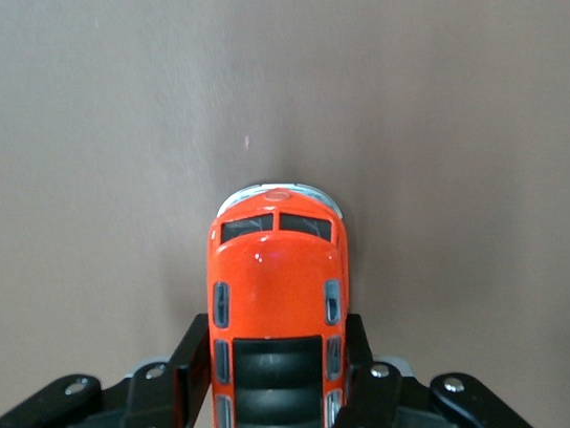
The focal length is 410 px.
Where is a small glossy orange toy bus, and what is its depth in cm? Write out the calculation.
Location: (277, 270)
Opposite edges: (207, 305), (348, 305)
Size in pixels = 348 − 207 = 141 px
True size ≈ 4.5 cm
Depth = focal length × true size / size in pixels = 410 × 4.5 / 141 = 13.1 cm
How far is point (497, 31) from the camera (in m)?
0.160
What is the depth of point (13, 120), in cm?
15.7
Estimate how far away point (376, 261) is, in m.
0.165
